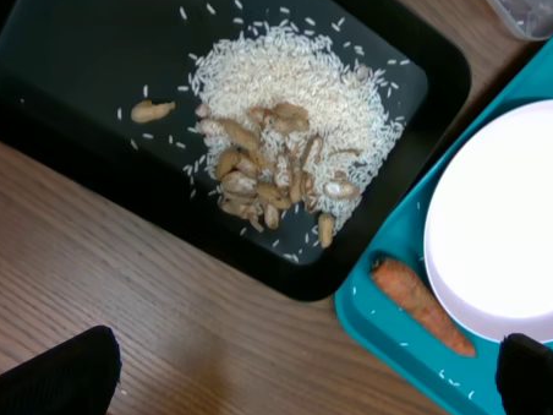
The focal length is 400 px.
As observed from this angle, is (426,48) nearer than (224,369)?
Yes

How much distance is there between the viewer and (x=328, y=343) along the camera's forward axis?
0.315 metres

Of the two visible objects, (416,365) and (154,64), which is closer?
(154,64)

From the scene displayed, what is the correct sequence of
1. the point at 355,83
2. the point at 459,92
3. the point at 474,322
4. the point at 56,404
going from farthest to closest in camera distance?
the point at 474,322 > the point at 355,83 > the point at 459,92 > the point at 56,404

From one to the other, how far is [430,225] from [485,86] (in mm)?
108

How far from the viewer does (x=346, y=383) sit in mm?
324

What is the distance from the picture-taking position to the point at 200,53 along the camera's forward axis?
0.258 m

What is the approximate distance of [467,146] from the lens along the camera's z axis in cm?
25.8

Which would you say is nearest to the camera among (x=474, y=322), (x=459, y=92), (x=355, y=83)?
(x=459, y=92)

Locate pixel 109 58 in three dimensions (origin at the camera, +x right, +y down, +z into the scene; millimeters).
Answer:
(-104, -94, 258)

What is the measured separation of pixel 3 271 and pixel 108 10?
0.191 meters

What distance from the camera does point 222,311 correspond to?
30.5 centimetres

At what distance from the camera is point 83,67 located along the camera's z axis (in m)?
0.259

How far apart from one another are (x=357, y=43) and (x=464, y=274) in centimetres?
18.8

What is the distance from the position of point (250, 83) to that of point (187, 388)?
0.236 m

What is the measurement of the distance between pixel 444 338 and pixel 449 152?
142 mm

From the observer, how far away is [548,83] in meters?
0.271

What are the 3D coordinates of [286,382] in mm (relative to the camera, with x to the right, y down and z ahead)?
(9, 142, 321)

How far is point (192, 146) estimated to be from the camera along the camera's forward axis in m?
0.272

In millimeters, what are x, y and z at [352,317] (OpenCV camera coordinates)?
(59, 84, 298)

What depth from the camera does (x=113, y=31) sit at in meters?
0.254

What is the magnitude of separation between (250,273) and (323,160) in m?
0.089

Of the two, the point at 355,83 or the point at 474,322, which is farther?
the point at 474,322
